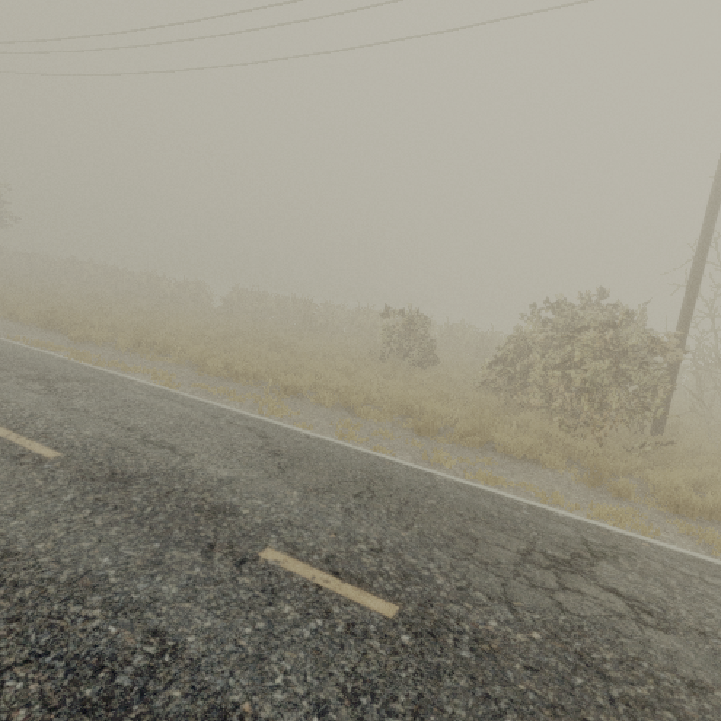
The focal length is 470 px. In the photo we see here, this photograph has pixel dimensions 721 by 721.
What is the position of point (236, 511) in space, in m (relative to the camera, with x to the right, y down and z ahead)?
(-1.44, 1.79, 5.49)

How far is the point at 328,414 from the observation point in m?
10.7

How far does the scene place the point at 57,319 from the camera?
53.9 ft

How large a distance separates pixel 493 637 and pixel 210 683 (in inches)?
90.9

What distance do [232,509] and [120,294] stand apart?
82.3 feet

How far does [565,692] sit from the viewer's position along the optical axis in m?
3.46

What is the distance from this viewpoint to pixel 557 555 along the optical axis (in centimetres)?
545

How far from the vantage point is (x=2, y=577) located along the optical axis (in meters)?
4.06

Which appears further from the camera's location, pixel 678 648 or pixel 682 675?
pixel 678 648

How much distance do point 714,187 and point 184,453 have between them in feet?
41.1

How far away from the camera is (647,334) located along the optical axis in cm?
1005

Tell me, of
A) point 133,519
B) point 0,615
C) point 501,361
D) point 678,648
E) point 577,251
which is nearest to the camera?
point 0,615

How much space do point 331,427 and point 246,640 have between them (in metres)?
6.19

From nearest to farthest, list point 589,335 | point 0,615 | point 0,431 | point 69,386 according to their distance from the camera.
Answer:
1. point 0,615
2. point 0,431
3. point 69,386
4. point 589,335

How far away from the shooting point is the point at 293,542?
197 inches

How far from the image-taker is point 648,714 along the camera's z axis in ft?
11.0

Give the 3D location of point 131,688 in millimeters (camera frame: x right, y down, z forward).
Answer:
(-1540, 2223, 3171)

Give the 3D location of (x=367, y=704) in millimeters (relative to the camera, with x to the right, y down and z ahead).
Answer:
(56, 2405, 3209)

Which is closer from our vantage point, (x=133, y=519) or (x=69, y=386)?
(x=133, y=519)

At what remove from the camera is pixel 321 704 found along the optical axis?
10.4ft

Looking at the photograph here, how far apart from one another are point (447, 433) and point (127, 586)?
7.48 meters

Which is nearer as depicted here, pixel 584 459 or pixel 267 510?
pixel 267 510
